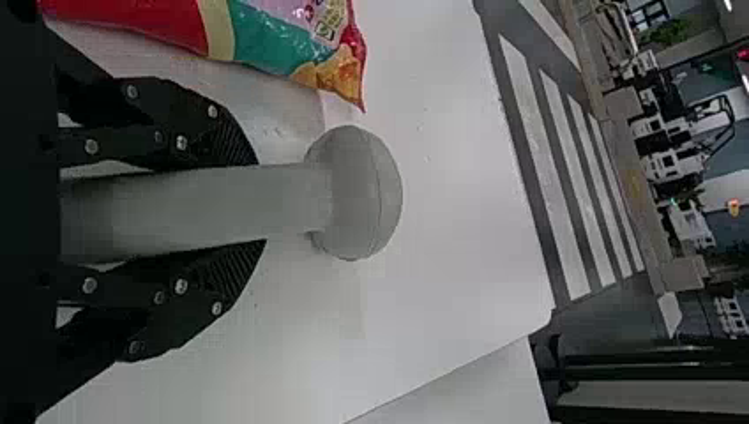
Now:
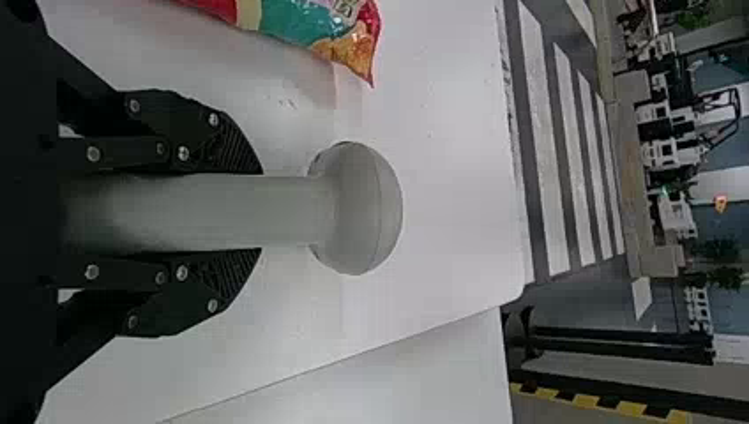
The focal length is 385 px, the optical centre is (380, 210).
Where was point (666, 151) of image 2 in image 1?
[668, 162]
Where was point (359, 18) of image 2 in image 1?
[342, 41]
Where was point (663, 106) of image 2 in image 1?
[656, 120]
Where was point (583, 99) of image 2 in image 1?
[577, 120]
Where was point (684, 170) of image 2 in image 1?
[689, 179]
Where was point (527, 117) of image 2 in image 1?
[523, 140]
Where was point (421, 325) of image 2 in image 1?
[446, 368]
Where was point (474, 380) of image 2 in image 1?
out of view
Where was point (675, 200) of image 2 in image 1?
[686, 210]
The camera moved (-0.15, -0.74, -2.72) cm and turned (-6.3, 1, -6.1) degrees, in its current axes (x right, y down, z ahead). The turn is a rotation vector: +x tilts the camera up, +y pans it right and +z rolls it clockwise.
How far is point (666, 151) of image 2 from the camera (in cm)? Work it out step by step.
In image 1: (668, 162)
Lens distortion: small
Without the rotation = (668, 162) rotated by (6.3, -1, 6.1) degrees = (668, 150)
Shift in x = 668 - 666 = 2 px, too small to triangulate
Depth by eye ≈ 749.9 cm
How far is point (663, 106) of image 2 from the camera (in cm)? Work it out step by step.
In image 1: (656, 120)
Lens distortion: small
Without the rotation = (656, 120) rotated by (6.3, -1, 6.1) degrees = (664, 106)
Shift in x = 664 - 663 = 1 px, too small to triangulate
Depth by eye ≈ 743.6 cm
